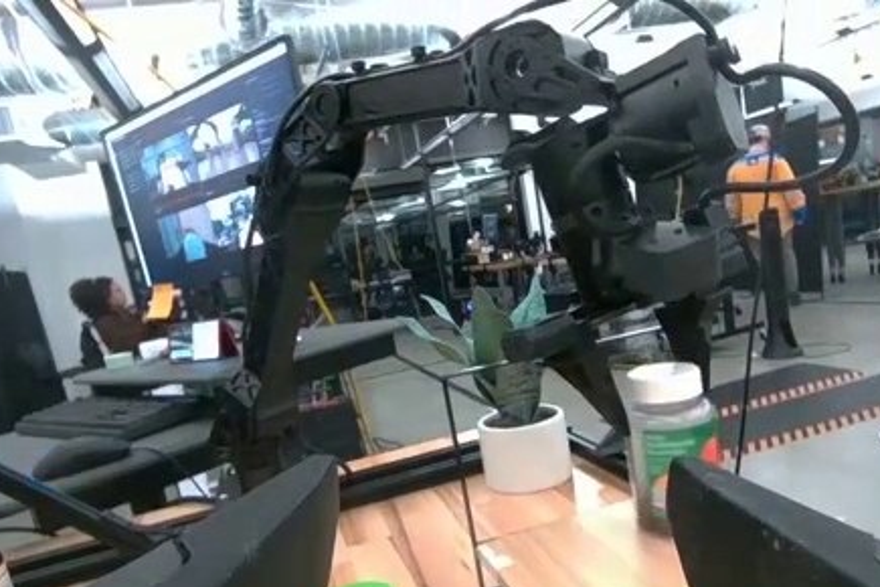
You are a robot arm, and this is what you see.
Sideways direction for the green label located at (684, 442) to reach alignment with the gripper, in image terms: left.
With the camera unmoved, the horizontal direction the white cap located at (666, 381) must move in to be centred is left.
